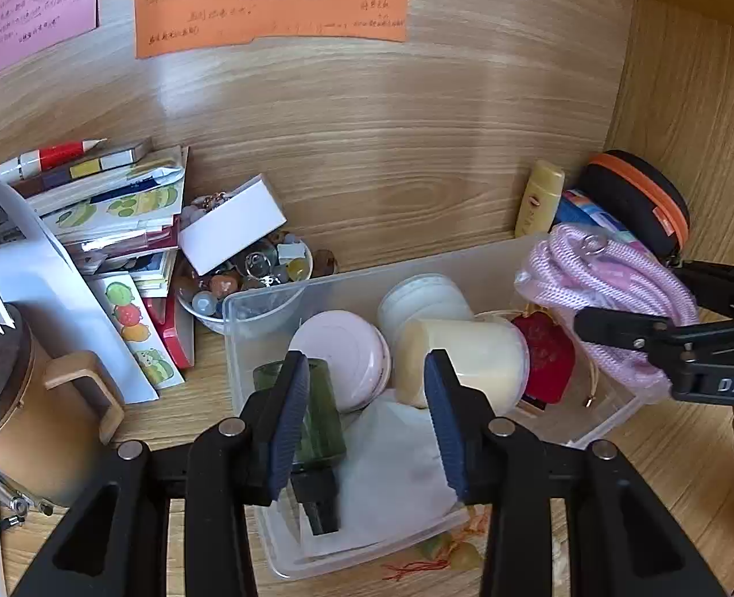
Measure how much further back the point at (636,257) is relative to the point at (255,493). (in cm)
10.2
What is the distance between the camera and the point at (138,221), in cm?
15.5
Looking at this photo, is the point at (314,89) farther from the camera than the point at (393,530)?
Yes
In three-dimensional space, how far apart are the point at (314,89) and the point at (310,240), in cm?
14.0
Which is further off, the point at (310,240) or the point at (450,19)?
point at (310,240)
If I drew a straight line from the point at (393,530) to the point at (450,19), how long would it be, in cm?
36.7
